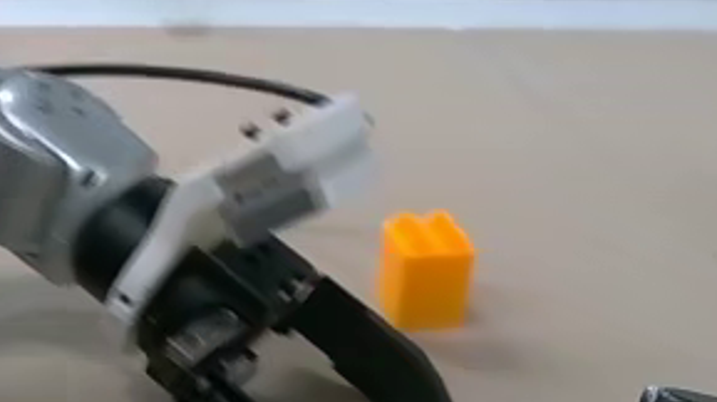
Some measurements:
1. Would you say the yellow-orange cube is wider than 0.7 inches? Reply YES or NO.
YES
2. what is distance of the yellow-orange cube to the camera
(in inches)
around 15.1 inches
